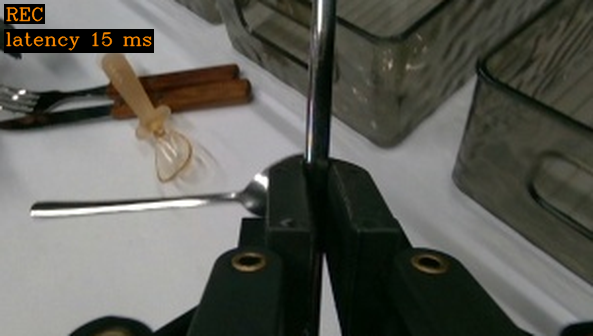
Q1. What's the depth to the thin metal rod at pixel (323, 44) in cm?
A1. 9.8

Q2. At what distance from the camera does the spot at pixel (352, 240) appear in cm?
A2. 7.5

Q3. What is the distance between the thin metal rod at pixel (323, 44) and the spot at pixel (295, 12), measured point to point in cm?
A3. 12.1

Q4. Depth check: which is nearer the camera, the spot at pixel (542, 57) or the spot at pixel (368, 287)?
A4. spot at pixel (368, 287)

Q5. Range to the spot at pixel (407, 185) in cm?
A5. 22.2

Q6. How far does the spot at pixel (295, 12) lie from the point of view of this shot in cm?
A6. 20.8

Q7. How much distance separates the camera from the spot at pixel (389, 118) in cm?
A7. 21.8

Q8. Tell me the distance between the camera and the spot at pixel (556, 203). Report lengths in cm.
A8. 20.0

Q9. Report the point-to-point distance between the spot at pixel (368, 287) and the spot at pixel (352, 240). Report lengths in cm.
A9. 0.9

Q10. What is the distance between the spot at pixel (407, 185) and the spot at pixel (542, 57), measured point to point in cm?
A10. 8.3

